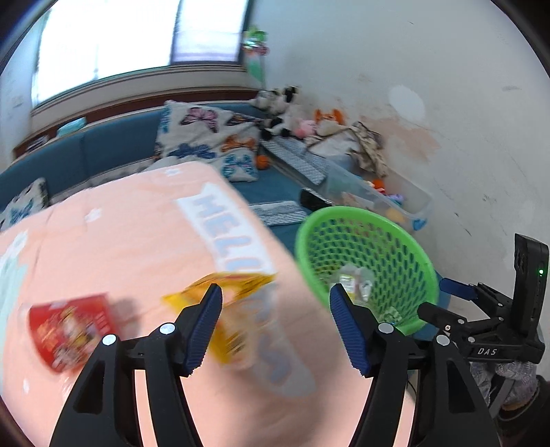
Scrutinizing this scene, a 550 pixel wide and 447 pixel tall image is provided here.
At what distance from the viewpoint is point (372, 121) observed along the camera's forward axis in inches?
33.10

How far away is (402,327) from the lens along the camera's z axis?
8.69 inches

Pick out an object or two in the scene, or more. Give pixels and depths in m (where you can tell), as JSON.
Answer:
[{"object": "red snack tub", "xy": [72, 330]}, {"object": "yellow wrapper", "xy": [248, 284], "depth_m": 0.180}, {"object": "green mesh basket", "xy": [309, 224]}, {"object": "peach blanket", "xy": [120, 241], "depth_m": 0.274}]

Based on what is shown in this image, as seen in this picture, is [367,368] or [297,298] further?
[297,298]

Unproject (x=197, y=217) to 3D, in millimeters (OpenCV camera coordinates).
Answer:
(-131, -29, 345)

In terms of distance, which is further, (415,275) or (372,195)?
(372,195)

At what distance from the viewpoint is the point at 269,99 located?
44.99 inches

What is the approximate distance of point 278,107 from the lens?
3.684 ft

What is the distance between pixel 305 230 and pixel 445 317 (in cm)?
24.0

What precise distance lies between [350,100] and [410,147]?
407 millimetres

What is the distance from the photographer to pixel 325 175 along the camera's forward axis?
36.04 inches

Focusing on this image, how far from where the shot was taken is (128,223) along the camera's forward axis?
306 millimetres

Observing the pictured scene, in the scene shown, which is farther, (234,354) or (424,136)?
(424,136)

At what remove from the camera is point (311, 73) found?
0.998 meters

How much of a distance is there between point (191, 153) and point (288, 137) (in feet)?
1.802

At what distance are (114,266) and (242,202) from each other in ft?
0.828

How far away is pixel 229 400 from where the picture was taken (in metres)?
0.153

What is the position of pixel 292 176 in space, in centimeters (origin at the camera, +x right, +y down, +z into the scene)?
(9.8, -31.6, 112.7)
